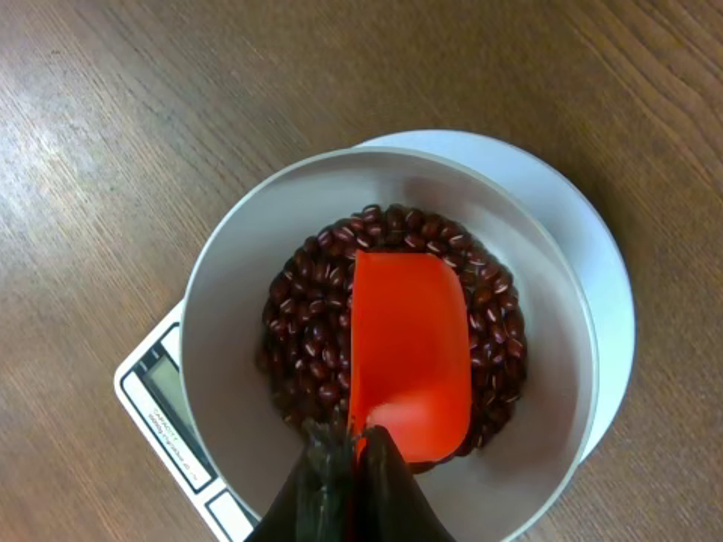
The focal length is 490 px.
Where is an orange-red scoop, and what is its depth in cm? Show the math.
Position in the image: (411, 337)
Edge pixels: (352, 356), (469, 358)
Span in pixels = √((469 − 352)² + (358 − 356)²) = 117 px
True span ≈ 2.7 cm
Depth = focal length × true span / span in pixels = 490 × 2.7 / 117 = 11.3 cm
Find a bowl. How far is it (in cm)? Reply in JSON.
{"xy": [491, 490], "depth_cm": 14.8}
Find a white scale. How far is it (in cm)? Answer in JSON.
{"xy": [559, 205], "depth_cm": 16.5}
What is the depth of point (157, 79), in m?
0.247
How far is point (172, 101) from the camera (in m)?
0.245
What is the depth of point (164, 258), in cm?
25.1
